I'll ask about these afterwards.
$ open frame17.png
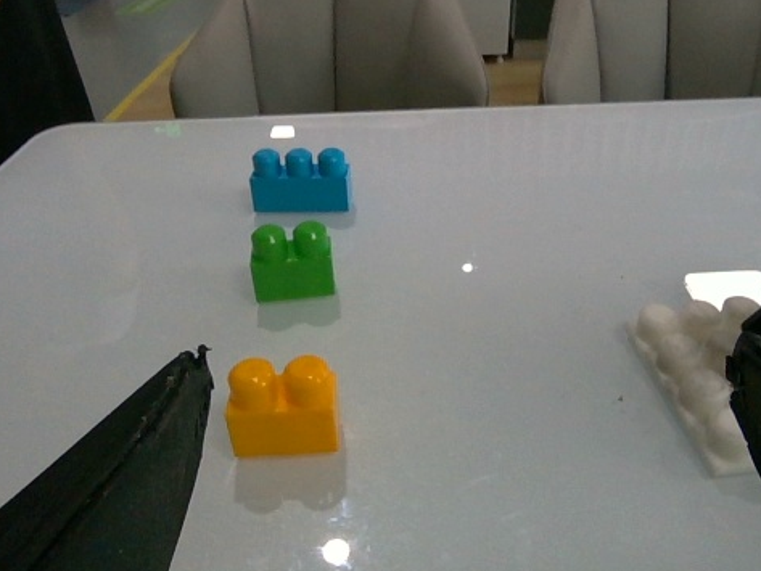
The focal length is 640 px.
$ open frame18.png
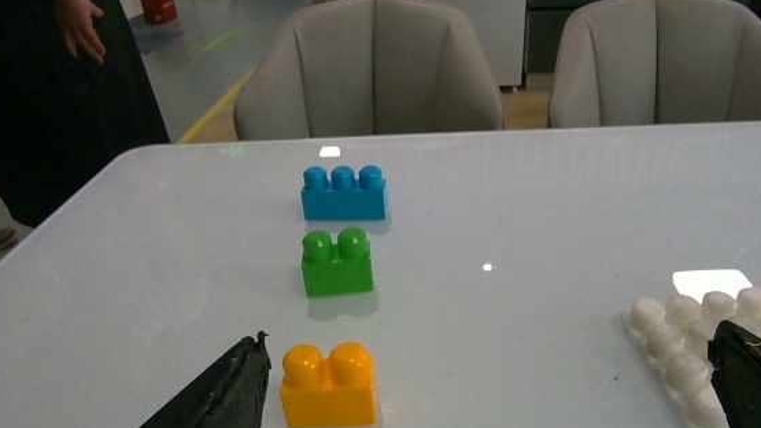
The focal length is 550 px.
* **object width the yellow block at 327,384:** 6.3 cm.
